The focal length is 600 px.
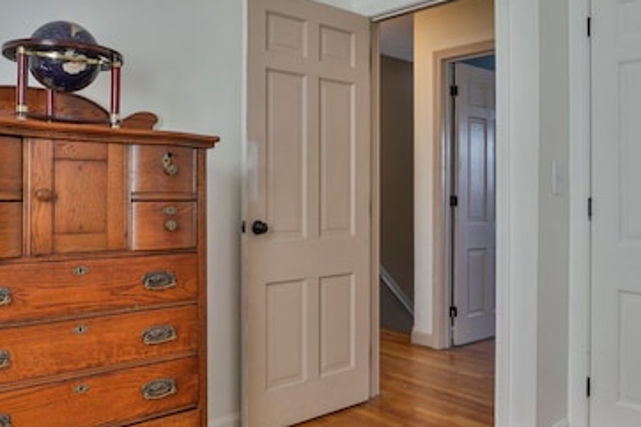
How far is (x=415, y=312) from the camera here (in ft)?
14.8

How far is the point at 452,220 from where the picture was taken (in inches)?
174

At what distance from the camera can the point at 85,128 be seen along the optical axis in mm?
1783

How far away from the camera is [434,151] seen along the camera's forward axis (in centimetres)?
439

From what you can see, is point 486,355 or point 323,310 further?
point 486,355

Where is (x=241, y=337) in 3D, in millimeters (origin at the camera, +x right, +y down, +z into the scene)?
(-363, 573, 2790)

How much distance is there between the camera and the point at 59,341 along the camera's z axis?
5.87 feet

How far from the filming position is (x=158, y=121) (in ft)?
8.12

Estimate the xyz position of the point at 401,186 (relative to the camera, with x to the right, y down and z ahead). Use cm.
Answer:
(75, -25, 558)

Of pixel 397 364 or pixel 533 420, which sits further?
pixel 397 364

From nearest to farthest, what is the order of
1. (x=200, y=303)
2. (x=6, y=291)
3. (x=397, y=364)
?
(x=6, y=291)
(x=200, y=303)
(x=397, y=364)

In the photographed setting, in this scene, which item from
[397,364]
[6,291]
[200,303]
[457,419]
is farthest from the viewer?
[397,364]

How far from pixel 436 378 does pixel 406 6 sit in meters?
2.17

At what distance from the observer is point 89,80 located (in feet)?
6.51

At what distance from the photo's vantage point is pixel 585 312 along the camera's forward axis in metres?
2.68

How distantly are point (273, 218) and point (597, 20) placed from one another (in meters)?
1.70

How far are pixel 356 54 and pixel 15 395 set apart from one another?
2.21 meters

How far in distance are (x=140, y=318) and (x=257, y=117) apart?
3.68ft

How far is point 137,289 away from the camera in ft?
6.36

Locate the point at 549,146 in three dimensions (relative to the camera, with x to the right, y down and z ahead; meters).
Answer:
(0.99, -0.29, 2.57)

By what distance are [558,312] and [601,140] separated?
0.78 metres

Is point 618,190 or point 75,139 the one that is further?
point 618,190

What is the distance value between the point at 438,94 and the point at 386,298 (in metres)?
1.91
